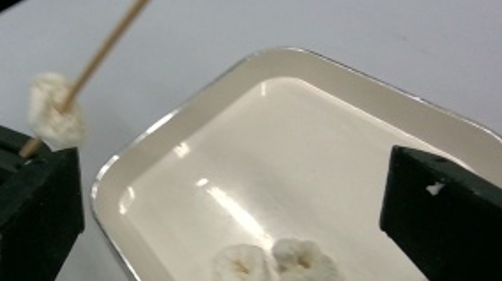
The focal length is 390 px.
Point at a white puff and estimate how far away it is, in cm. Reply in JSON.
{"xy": [241, 269], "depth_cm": 15.8}
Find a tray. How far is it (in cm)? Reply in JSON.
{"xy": [257, 168], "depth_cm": 20.0}
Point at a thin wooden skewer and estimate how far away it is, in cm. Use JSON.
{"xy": [32, 145], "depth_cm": 16.0}
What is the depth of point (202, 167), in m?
0.21
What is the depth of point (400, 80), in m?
0.21
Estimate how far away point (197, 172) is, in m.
0.21
